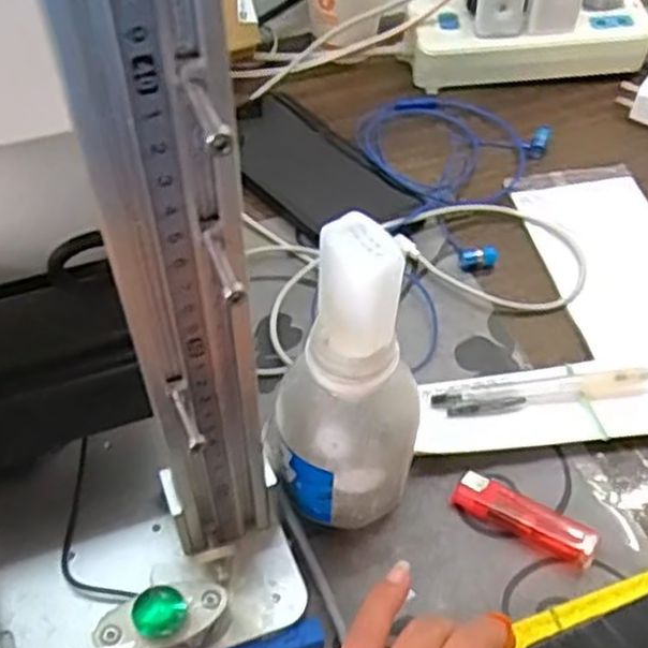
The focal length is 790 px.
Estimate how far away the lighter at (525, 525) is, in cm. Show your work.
Edges: (456, 484), (594, 553)
True size ≈ 8.3 cm
Apparent size = √((594 - 456)² + (553 - 484)²) = 154 px
Depth = focal length × true size / apparent size = 790 × 8.3 / 154 = 42.6 cm
